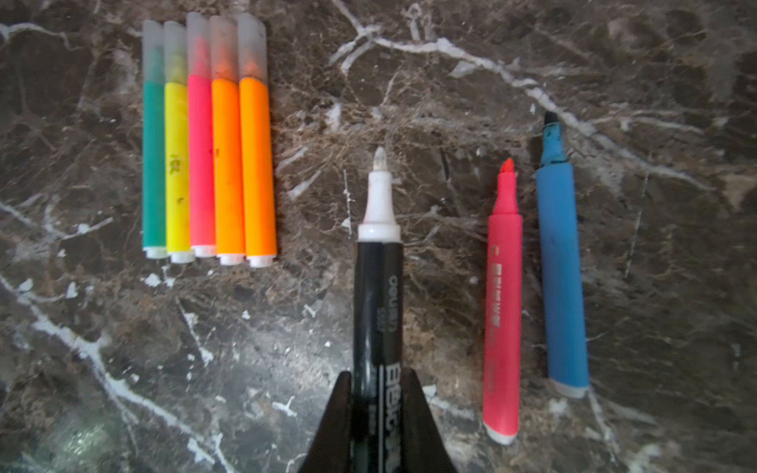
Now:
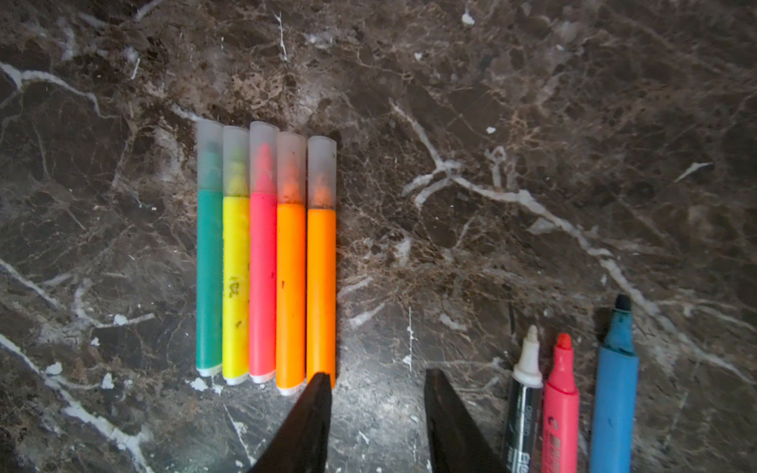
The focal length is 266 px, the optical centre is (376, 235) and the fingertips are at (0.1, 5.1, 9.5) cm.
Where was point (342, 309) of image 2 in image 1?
[281, 183]
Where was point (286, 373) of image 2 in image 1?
[223, 239]
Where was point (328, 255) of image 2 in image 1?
[259, 121]
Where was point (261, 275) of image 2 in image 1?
[198, 149]
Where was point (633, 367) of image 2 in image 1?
[566, 175]
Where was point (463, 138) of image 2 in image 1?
[380, 3]
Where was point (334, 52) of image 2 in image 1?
out of view
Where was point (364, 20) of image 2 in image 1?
out of view
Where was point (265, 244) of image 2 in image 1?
[202, 121]
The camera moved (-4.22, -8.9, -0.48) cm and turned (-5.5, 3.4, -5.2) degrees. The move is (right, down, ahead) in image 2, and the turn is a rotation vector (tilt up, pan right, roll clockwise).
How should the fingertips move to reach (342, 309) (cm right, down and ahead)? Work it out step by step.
Match in image 1: (281, 183)
Lens distortion: small
Without the rotation = (281, 183) rotated by (5.5, -3.4, 5.2) degrees = (267, 145)
Disparity in y = 145 - 309 = -164 px
Pixels from centre = 145 - 235 = -90 px
Depth = (focal length * move down - pixels from centre * move ahead) / disparity = (266 * (-8.9) - (-90) * (-0.48)) / (-164) = (-2367.4 - 43.2) / (-164) = -2410.6 / (-164) = 14.7 cm
Right of the camera ≈ -1.9 cm
Down from the camera ≈ 3.8 cm
From the fingertips = (right, down, depth) - fingertips = (-1.9, 3.8, 14.7) - (0.1, 5.1, 9.5) = (-2.0, -1.3, 5.2) cm
Between the fingers? no
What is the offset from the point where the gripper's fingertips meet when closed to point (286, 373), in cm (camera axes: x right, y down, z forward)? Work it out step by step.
Match in image 1: (223, 239)
Lens distortion: small
Without the rotation = (223, 239) rotated by (5.5, -3.4, 5.2) degrees = (202, 198)
Disparity in y = 198 - 373 = -175 px
Pixels from centre = 198 - 235 = -37 px
Depth = (focal length * move down - pixels from centre * move ahead) / disparity = (266 * (-8.9) - (-37) * (-0.48)) / (-175) = (-2367.4 - 17.76) / (-175) = -2385.16 / (-175) = 13.6 cm
Right of the camera ≈ -4.7 cm
Down from the camera ≈ 6.7 cm
From the fingertips = (right, down, depth) - fingertips = (-4.7, 6.7, 13.6) - (0.1, 5.1, 9.5) = (-4.8, 1.6, 4.1) cm
Between the fingers? no
